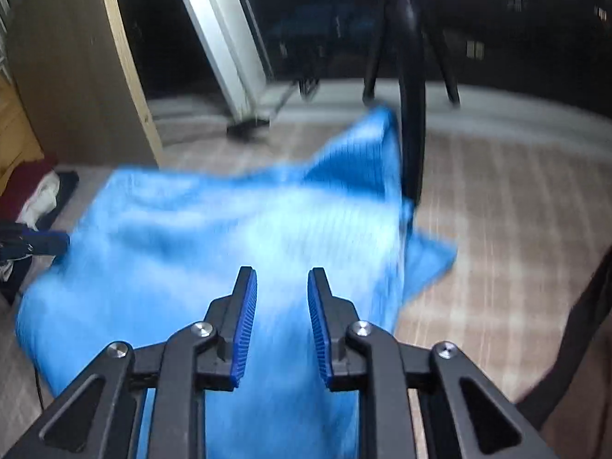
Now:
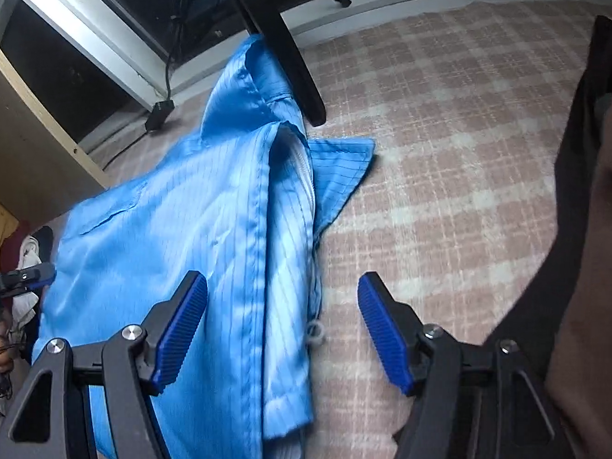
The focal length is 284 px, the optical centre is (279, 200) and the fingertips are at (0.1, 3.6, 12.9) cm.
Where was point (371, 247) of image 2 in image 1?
[429, 332]
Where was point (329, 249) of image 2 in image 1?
[398, 324]
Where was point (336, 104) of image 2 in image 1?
[428, 197]
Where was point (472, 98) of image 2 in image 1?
[531, 236]
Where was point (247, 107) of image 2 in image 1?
[365, 174]
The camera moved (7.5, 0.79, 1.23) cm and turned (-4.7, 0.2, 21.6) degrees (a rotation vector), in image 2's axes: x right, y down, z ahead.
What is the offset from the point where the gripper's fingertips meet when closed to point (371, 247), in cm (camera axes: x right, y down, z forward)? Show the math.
Match in image 1: (429, 332)
Lens distortion: too large to triangulate
Depth ~ 15.2 cm
Right of the camera ~ 5.2 cm
Down from the camera ~ 2.7 cm
From the fingertips = (right, down, depth) - fingertips = (5.2, 2.7, 15.2) - (0.1, 3.6, 12.9) = (5.1, -0.9, 2.3) cm
Would the fingertips close on that exact spot? no
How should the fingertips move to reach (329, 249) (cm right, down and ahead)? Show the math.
Match in image 1: (398, 324)
Lens distortion: too large to triangulate
Depth ~ 16.4 cm
Right of the camera = (x - centre x) * depth / focal length = (329 - 279) * 16.4 / 284 = 2.9 cm
Down from the camera = (y - centre y) * depth / focal length = (249 - 200) * 16.4 / 284 = 2.8 cm
From the fingertips = (right, down, depth) - fingertips = (2.9, 2.8, 16.4) - (0.1, 3.6, 12.9) = (2.8, -0.8, 3.5) cm
Would the fingertips close on that exact spot? no
